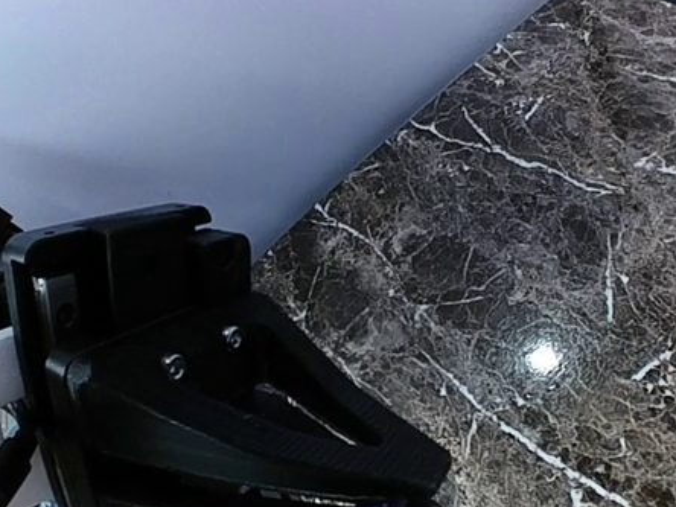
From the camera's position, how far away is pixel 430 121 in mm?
631

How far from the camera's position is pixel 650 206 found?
0.418 metres

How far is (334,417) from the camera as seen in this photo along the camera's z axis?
121mm

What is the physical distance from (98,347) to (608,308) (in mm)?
406

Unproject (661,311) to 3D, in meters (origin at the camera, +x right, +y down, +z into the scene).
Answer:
(0.265, 0.045, 0.370)

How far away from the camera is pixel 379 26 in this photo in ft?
2.017

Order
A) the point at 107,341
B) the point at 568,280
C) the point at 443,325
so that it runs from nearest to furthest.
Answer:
the point at 107,341, the point at 568,280, the point at 443,325

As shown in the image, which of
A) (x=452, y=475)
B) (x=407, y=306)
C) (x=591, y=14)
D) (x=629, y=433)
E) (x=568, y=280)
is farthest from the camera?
(x=591, y=14)

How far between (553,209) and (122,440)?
460 mm

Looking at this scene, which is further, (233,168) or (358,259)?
(233,168)

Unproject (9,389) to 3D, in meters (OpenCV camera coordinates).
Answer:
(-0.083, 0.033, 0.110)

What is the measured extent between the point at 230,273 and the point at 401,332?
37.0 cm

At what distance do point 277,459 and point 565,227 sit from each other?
0.431 meters

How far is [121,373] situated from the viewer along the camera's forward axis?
103 mm

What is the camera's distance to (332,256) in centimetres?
60.2

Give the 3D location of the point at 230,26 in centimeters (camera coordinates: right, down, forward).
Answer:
(-12.1, -25.3, 53.9)

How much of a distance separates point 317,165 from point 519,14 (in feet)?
1.256

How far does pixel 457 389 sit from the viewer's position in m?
0.439

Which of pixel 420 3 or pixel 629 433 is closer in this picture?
pixel 629 433

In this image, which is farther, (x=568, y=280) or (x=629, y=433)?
(x=568, y=280)

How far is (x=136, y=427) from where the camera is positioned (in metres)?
0.100

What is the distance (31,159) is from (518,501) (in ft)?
1.934

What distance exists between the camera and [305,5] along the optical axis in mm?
561
